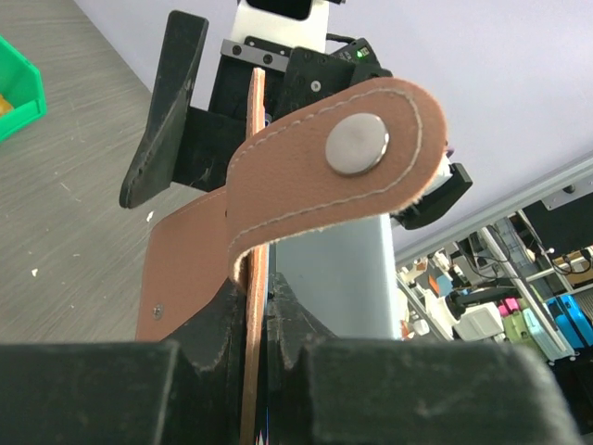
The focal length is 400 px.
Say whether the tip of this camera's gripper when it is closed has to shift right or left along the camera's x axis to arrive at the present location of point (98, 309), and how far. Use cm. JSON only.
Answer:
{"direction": "left", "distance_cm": 25.1}

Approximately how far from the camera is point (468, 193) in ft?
2.900

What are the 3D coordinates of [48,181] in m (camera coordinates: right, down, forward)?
(-0.361, -0.060, 0.551)

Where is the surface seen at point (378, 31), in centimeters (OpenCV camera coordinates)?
(15.3, -36.1, 77.1)

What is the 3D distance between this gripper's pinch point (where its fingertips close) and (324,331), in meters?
0.065

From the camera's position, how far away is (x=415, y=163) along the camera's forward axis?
74mm

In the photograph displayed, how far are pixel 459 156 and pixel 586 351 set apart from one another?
15.789 ft

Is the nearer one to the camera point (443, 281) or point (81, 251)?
point (81, 251)

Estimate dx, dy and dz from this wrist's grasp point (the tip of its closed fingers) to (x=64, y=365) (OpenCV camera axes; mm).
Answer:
(-3, -7, -117)

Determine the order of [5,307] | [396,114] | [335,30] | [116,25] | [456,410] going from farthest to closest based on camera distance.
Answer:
[116,25]
[335,30]
[5,307]
[396,114]
[456,410]

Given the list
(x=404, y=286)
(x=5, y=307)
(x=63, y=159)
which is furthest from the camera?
(x=404, y=286)

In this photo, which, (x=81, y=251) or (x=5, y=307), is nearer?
(x=5, y=307)

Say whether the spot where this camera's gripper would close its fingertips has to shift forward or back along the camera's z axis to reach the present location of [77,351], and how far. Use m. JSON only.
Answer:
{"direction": "back", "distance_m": 0.116}

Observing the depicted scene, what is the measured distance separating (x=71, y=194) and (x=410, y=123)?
61.4 centimetres

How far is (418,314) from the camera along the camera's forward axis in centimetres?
143.2

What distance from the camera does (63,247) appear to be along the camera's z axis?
0.519 m

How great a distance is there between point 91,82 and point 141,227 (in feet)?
1.043

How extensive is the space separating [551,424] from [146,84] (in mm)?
977

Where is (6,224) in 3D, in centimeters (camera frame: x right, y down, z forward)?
(-36.5, 0.3, 47.0)

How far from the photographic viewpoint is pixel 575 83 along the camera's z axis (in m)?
0.756

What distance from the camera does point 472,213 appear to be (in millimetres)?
903

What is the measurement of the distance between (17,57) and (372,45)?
60.5 centimetres

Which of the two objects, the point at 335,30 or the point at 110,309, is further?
the point at 335,30

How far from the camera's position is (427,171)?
74 mm

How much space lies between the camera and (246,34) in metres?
0.246

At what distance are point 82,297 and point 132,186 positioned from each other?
40.5 centimetres

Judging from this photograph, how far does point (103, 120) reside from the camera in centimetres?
70.6
